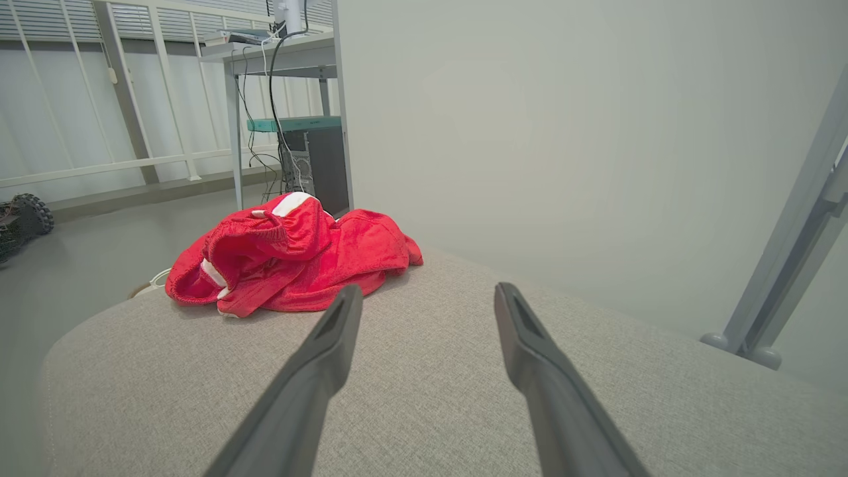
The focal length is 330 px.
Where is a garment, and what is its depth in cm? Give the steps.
Location: (291, 258)
Edges: (169, 296), (394, 221)
Apparent size = sqrt((394 - 169)^2 + (296 - 221)^2) = 237 px
Actual size: about 26.2 cm
Depth = focal length * actual size / apparent size = 330 * 26.2 / 237 = 36.5 cm
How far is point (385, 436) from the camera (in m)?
0.220
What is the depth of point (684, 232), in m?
0.513
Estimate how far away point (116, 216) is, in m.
2.079
